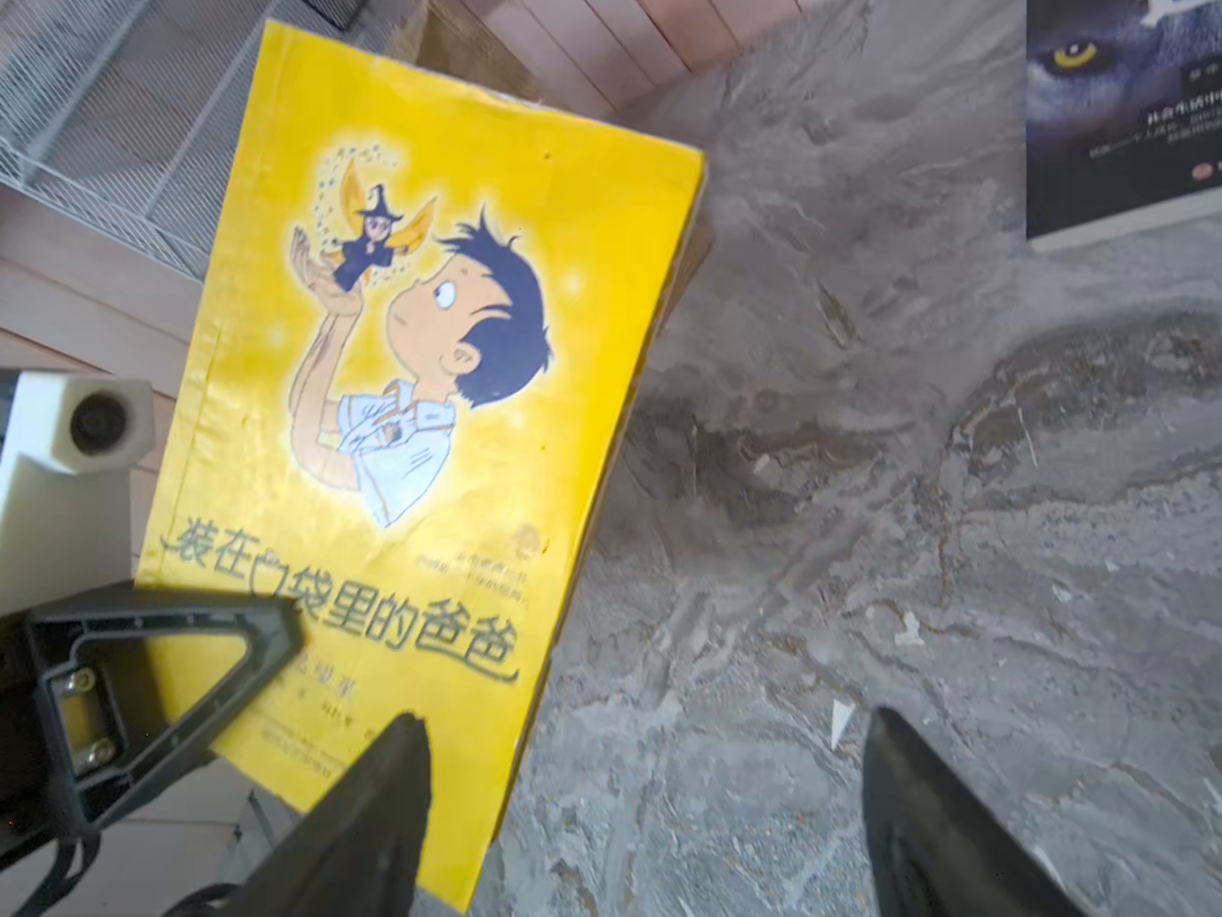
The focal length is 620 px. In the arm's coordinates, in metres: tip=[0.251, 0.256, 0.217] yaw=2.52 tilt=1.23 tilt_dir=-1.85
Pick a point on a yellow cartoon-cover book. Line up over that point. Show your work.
Yellow cartoon-cover book: pixel (449, 245)
Where the gripper would land: (1055, 829)
Gap right in the image ~ -0.050 m
Gap up in the image ~ 0.120 m
Image right, in the arm's axes = (cos(yaw), sin(yaw)) = (cos(2.52), sin(2.52)) = (-0.813, 0.582)
Image up, in the arm's axes = (-sin(yaw), cos(yaw)) = (-0.582, -0.813)
Move = gap right * image right + gap up * image up = -0.050 * (-0.813, 0.582) + 0.120 * (-0.582, -0.813) = (-0.029, -0.127) m
Goal = tip + move = (0.251, 0.256) + (-0.029, -0.127) = (0.222, 0.129) m
Distance to move = sqrt((-0.029)**2 + (-0.127)**2) = 0.130 m
Lined up to begin with (within 0.02 m)? 0.130 >= 0.02, so no
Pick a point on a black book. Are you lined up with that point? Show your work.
Black book: pixel (1176, 111)
Where the gripper would land: (1055, 829)
Gap right in the image ~ 0.138 m
Gap up in the image ~ 0.240 m
Image right, in the arm's axes = (cos(yaw), sin(yaw)) = (cos(2.52), sin(2.52)) = (-0.813, 0.582)
Image up, in the arm's axes = (-sin(yaw), cos(yaw)) = (-0.582, -0.813)
Move = gap right * image right + gap up * image up = 0.138 * (-0.813, 0.582) + 0.240 * (-0.582, -0.813) = (-0.252, -0.115) m
Goal = tip + move = (0.251, 0.256) + (-0.252, -0.115) = (-0.001, 0.141) m
Distance to move = sqrt((-0.252)**2 + (-0.115)**2) = 0.277 m
Lined up (within 0.02 m)? 0.277 >= 0.02, so no
